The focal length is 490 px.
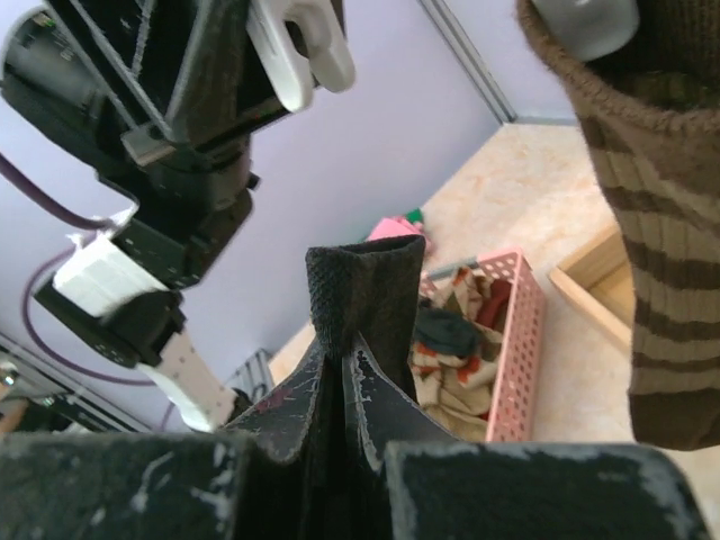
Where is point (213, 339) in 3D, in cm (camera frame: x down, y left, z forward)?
(14.5, 30.7, 101.4)

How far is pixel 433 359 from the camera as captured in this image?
558mm

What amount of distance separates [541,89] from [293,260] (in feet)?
1.902

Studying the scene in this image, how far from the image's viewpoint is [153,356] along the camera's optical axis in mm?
516

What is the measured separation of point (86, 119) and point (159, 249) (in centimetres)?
8.2

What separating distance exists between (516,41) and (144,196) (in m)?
0.787

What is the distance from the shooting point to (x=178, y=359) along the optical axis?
565mm

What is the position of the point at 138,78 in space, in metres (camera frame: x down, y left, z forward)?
(-0.056, 0.064, 0.140)

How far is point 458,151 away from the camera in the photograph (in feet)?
3.487

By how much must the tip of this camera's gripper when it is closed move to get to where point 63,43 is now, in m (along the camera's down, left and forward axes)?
(-0.127, 0.133, 0.075)

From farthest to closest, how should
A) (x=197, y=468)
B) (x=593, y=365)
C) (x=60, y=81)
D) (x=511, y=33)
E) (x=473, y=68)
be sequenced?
(x=473, y=68), (x=511, y=33), (x=593, y=365), (x=60, y=81), (x=197, y=468)

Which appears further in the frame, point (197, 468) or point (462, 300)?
point (462, 300)

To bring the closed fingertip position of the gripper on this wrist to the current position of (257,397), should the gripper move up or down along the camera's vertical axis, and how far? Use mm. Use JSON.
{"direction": "down", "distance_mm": 221}

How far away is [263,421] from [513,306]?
0.484 metres

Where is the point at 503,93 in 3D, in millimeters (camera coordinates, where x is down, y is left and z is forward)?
(-366, -298, 1014)

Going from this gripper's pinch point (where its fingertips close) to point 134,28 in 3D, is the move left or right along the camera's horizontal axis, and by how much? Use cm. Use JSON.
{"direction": "left", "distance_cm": 6.1}

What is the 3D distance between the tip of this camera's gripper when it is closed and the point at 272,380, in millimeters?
823

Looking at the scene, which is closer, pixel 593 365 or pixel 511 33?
pixel 593 365

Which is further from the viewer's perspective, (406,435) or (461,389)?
(461,389)

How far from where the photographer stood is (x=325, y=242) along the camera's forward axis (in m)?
1.028

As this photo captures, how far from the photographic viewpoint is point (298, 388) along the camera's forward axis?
0.317 feet

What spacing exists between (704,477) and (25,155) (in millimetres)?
1003

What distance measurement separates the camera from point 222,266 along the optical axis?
97.1 cm

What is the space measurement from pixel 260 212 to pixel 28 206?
0.400 m

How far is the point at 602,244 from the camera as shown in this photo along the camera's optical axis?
0.549m

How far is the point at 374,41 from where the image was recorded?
92.9 centimetres

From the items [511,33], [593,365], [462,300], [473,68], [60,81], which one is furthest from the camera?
[473,68]
